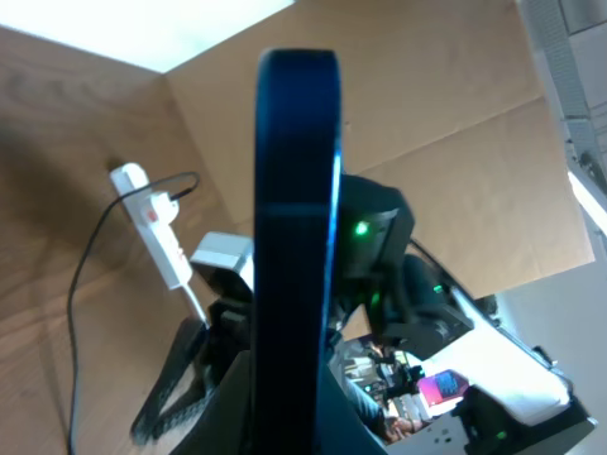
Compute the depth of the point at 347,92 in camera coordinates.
The depth is 93.2 centimetres.
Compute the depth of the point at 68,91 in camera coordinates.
The depth is 58.0 centimetres.
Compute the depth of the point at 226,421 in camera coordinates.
The depth is 6.4 centimetres.
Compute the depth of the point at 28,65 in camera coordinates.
The depth is 51.3 centimetres.
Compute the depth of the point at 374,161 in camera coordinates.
The depth is 96.1 centimetres.
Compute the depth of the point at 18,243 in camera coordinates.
The depth is 39.8 centimetres.
